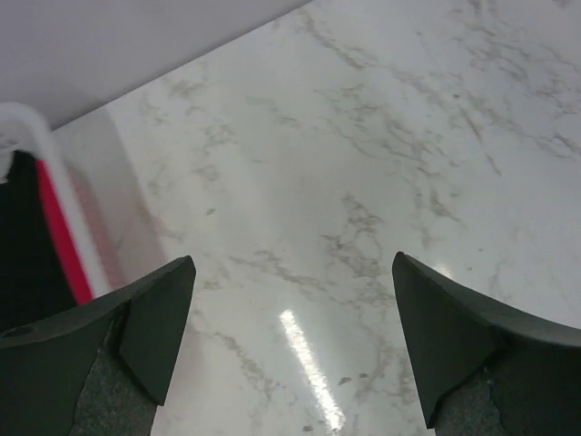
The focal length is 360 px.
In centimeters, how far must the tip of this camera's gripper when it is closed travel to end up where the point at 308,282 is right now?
23.4

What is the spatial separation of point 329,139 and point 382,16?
0.504ft

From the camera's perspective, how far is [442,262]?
368 millimetres

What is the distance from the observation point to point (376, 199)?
0.380 meters

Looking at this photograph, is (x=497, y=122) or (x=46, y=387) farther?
(x=497, y=122)

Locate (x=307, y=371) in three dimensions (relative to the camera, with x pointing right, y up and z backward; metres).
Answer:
(0.012, -0.159, -0.370)

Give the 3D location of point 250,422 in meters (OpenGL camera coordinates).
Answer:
(-0.048, -0.213, -0.370)

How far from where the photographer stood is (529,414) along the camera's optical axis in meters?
0.065

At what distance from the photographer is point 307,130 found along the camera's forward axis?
1.289 ft

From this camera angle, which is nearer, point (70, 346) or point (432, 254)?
point (70, 346)

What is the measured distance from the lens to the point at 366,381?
364 millimetres

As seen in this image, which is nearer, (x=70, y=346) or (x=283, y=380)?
(x=70, y=346)

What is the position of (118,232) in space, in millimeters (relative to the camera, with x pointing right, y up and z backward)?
(-200, -14, -400)

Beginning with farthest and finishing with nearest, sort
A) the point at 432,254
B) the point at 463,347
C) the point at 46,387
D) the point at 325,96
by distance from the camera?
1. the point at 325,96
2. the point at 432,254
3. the point at 463,347
4. the point at 46,387

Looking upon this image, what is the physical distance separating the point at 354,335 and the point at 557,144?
0.959 feet

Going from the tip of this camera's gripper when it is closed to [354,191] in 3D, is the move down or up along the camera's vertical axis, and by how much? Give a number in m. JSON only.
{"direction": "up", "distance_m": 0.049}

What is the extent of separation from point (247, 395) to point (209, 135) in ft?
0.936

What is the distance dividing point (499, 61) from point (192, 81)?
341mm

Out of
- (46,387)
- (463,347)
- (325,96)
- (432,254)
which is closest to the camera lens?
(46,387)

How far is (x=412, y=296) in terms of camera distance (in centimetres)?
12.7

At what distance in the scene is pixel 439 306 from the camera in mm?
102

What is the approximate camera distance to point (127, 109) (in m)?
0.412

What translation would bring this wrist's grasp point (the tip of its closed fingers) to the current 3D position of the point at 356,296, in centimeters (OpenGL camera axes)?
(6.5, -6.2, -22.3)

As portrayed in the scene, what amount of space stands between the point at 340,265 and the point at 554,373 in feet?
1.054

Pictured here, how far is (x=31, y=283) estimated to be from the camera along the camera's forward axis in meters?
0.364

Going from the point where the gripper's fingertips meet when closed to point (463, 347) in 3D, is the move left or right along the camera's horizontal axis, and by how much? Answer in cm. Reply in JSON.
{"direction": "right", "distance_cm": 4.3}

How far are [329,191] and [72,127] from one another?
31.2 cm
